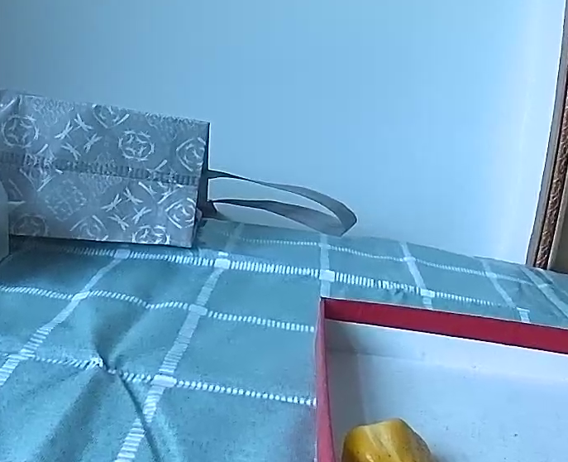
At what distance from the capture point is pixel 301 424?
31.0 centimetres

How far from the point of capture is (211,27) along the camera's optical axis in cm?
80.2

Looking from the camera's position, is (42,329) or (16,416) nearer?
(16,416)

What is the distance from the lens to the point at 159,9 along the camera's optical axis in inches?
31.44

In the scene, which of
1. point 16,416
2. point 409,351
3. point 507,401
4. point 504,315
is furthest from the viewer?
point 504,315

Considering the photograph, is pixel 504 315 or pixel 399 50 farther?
pixel 399 50

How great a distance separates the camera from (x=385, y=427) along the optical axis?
10.32 inches

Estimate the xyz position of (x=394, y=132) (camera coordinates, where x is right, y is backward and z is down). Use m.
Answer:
(0.148, -0.816, -0.135)

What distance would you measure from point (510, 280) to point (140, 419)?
469 millimetres

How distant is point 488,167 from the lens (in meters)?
0.814

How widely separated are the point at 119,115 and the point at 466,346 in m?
0.353

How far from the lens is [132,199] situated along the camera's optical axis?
552mm

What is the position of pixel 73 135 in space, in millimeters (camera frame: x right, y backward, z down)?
(-188, -540, -92)

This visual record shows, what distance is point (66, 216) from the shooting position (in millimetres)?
536

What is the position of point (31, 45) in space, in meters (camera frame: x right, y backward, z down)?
(-0.349, -0.809, -0.280)

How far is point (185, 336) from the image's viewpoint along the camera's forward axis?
0.393 m

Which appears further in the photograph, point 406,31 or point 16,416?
point 406,31

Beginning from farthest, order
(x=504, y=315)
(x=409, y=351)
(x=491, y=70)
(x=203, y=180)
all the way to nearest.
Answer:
(x=491, y=70) > (x=203, y=180) > (x=504, y=315) > (x=409, y=351)

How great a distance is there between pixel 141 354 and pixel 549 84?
64.2 centimetres

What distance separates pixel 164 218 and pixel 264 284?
0.115 meters

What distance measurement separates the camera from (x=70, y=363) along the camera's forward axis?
33.4 cm

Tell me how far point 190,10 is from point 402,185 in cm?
36.8

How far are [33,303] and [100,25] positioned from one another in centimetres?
52.0
